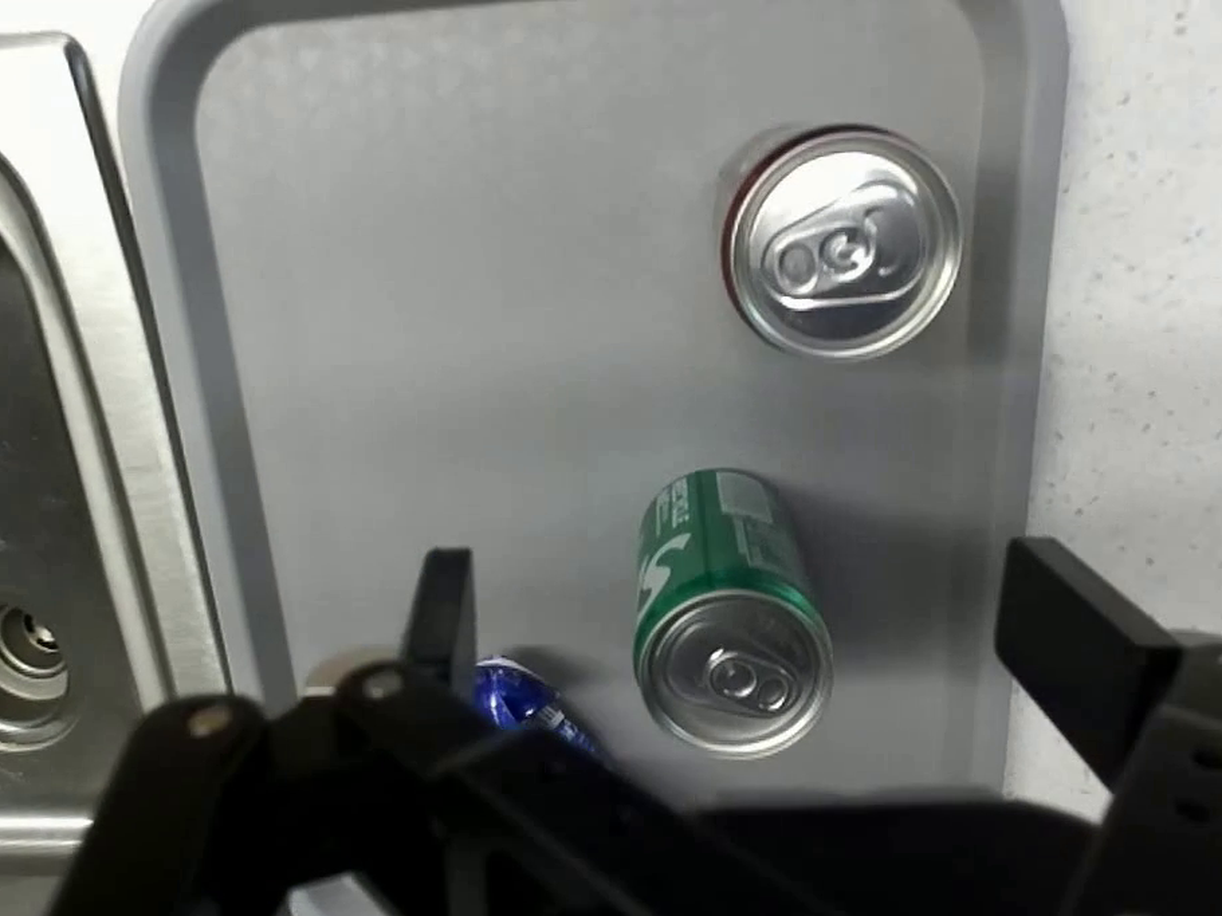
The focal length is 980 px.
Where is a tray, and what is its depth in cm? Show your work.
Location: (464, 357)
Edge pixels: (175, 402), (1036, 402)
Size in the image = 1036 - 175 = 861 px
Real size ~ 30.4 cm
Depth = focal length * real size / size in the image = 980 * 30.4 / 861 = 34.6 cm
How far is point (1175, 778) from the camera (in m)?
0.087
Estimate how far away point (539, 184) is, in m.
0.337
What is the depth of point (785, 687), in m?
0.271
